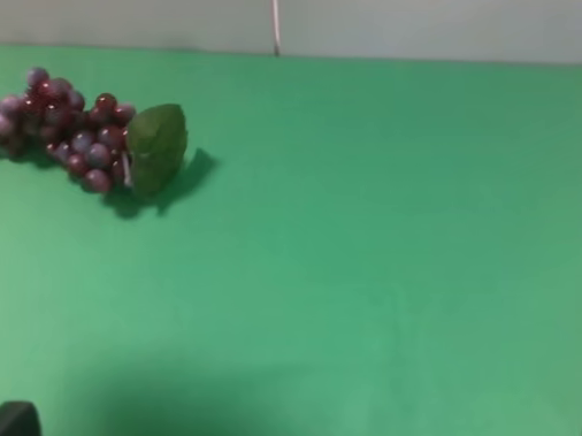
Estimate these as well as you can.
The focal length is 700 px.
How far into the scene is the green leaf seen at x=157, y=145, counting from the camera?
52.9 centimetres.

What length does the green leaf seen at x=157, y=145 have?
7.2 centimetres.

